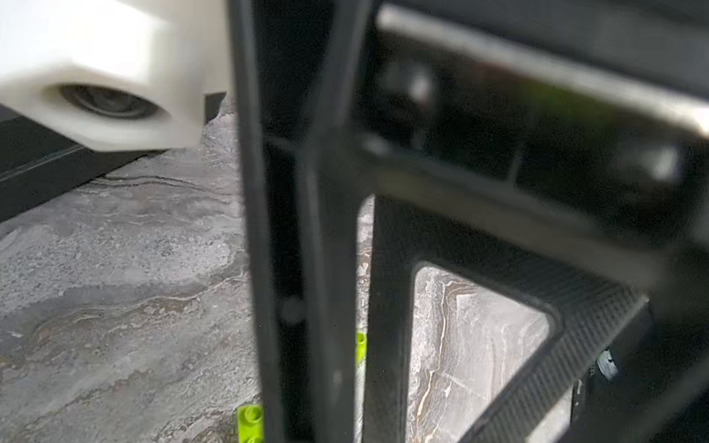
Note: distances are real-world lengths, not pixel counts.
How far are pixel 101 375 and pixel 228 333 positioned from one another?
0.069 metres

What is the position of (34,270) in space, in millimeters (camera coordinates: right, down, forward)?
(-187, 29, 296)

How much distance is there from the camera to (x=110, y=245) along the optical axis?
12.65 inches

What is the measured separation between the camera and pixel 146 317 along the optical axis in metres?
0.292

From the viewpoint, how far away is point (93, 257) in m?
0.313

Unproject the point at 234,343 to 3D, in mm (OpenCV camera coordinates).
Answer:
(-74, 73, 293)

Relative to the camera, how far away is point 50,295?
28.7 centimetres

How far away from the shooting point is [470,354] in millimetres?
333

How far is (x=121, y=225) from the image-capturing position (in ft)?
1.101

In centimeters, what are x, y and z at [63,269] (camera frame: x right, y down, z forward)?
(-17.4, 2.9, 30.1)

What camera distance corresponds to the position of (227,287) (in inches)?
12.64

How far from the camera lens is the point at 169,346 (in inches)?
11.10

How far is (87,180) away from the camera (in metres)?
0.355
